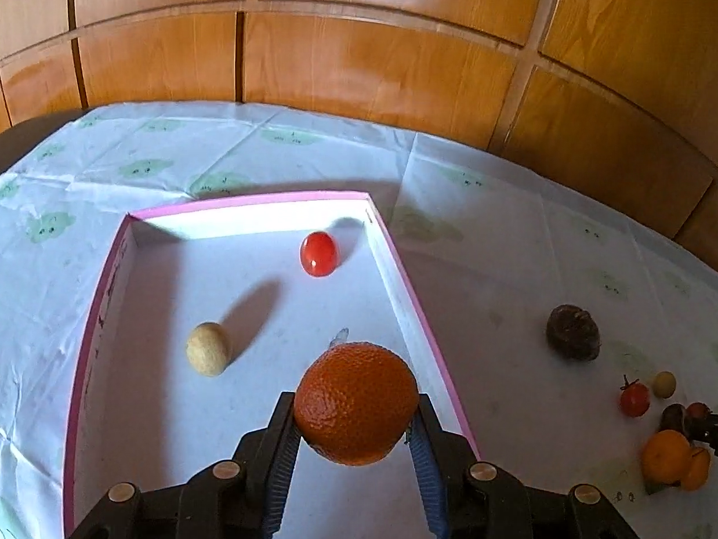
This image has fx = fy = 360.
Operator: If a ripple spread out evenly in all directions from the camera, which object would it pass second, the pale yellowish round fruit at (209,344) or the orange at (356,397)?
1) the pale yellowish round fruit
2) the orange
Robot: 1) the pale yellowish round fruit
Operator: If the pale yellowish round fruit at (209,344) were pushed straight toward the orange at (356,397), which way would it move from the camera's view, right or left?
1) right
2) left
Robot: 1) right
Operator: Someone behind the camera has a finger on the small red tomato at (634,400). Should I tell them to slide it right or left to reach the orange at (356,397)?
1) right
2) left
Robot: 2) left
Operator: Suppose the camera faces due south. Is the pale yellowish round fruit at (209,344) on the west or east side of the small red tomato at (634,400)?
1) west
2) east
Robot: 2) east
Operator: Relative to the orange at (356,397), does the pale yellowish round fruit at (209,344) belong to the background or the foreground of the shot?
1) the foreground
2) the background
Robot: 2) the background
